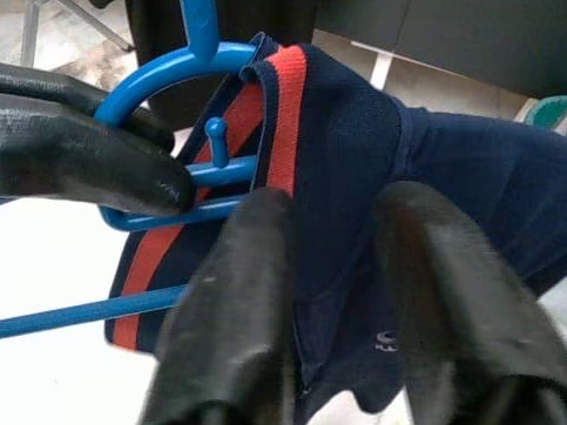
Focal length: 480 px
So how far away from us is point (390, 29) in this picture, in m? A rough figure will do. about 1.05 m
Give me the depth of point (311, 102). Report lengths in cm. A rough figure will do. about 14 cm
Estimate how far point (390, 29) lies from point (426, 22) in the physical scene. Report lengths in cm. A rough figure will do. about 8 cm
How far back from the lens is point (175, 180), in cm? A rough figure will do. about 14 cm
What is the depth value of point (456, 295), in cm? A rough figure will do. about 7 cm
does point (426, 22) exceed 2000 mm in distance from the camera no
